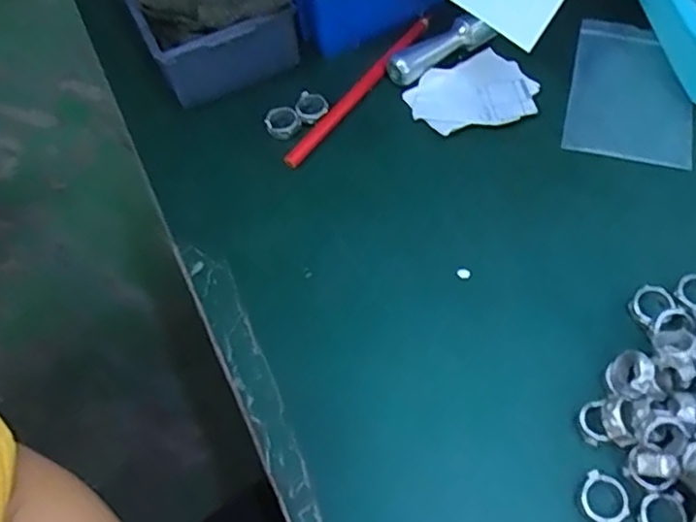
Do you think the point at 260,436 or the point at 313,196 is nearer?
the point at 260,436

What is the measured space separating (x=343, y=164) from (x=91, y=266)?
967 mm

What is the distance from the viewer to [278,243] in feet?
1.264

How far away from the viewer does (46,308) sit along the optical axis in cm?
130.8

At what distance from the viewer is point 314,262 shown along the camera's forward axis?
1.247 ft

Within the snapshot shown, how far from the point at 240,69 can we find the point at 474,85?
15.7cm

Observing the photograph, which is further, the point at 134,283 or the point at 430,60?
the point at 134,283

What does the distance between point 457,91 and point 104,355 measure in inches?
42.56

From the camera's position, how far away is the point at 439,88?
1.403ft

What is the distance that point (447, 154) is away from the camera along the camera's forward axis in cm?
40.6

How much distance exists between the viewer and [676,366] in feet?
0.994

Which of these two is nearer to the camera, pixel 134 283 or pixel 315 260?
pixel 315 260

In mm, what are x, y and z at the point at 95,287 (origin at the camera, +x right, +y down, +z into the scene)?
(-478, 51, 1247)

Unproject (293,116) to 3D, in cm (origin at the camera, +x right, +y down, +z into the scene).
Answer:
(-3.5, -9.4, 42.1)

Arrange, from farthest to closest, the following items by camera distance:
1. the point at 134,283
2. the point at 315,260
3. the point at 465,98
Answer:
the point at 134,283 → the point at 465,98 → the point at 315,260

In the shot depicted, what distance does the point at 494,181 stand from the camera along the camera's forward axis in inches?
15.48

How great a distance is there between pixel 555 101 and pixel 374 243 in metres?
0.158

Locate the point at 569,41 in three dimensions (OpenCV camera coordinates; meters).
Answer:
(0.156, -0.156, 0.444)

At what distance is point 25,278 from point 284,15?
119.5 centimetres

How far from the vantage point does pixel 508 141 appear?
40.6 cm

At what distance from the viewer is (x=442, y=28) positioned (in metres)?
0.444

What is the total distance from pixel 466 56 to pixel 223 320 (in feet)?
0.813

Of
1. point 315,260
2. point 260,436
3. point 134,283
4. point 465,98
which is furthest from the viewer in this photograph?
point 134,283
